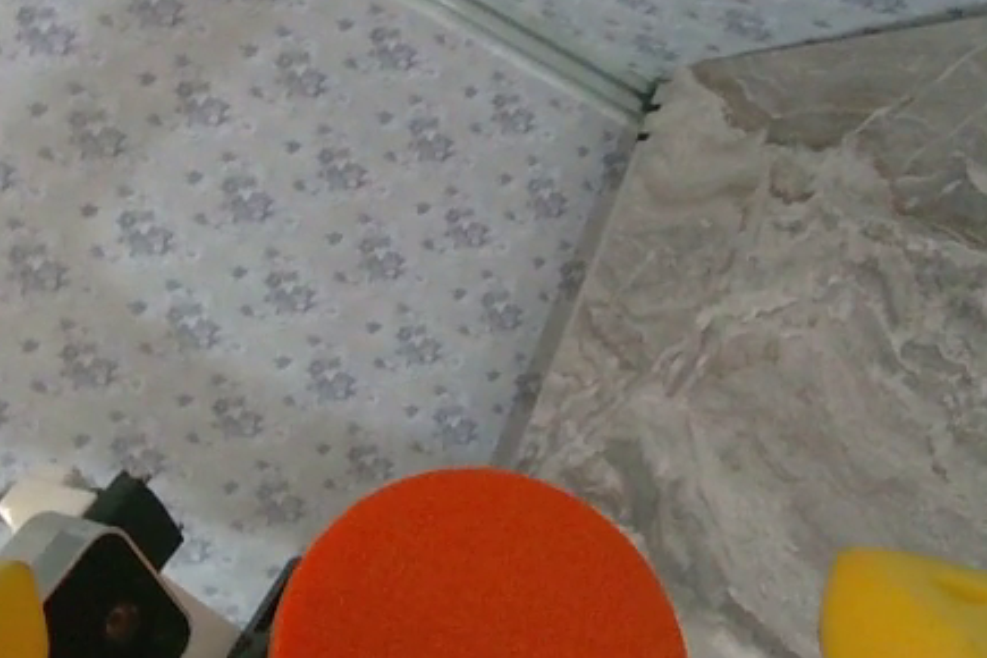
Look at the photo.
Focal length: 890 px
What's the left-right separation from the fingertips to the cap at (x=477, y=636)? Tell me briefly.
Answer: Estimate: 0.5 centimetres to the right.
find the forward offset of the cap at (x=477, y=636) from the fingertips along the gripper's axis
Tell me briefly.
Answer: 0.7 centimetres along the approach axis.
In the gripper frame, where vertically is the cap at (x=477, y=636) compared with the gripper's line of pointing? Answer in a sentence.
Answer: Offset is 1.3 centimetres down.
